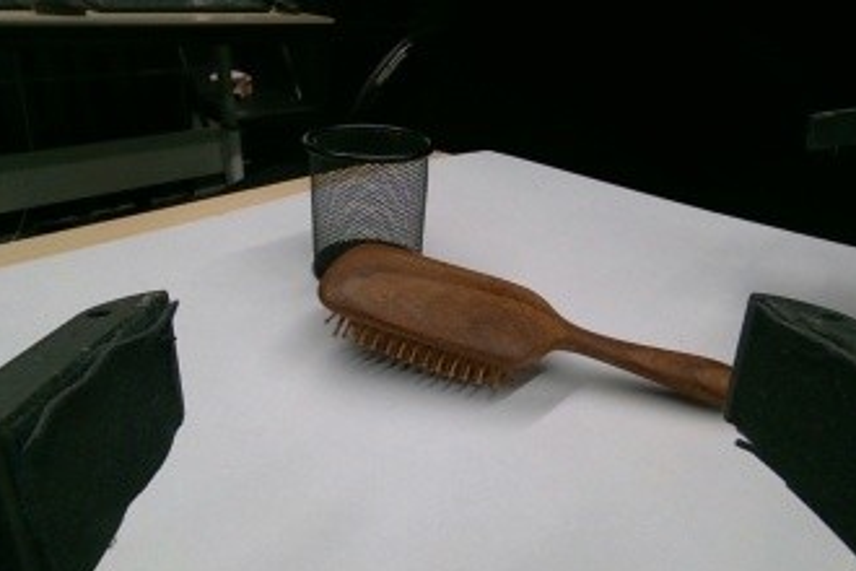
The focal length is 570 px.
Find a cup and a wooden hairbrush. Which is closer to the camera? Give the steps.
Cup: pixel (369, 159), depth ~ 34.7 cm
Wooden hairbrush: pixel (452, 320), depth ~ 29.4 cm
Comparison: 29.4 < 34.7
Closer to the camera: wooden hairbrush
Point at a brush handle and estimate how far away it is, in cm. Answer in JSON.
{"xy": [693, 375], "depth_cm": 29.7}
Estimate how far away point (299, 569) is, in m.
0.21
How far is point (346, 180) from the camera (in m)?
0.36
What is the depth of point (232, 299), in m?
0.38
